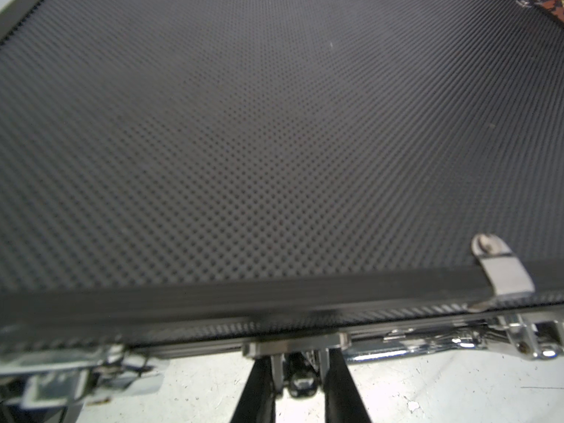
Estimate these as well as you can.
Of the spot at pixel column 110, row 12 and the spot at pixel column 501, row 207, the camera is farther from the spot at pixel column 110, row 12.
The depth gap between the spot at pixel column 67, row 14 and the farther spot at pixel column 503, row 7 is 3.4 cm.
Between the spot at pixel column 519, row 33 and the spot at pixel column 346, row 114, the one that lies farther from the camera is the spot at pixel column 519, row 33.
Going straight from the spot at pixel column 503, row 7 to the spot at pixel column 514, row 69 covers 4.9 cm.
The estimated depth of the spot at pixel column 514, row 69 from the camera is 8.4 cm.
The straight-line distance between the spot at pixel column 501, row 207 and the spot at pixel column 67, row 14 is 12.6 cm.
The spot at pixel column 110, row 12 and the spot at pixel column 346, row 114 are 7.6 cm apart.
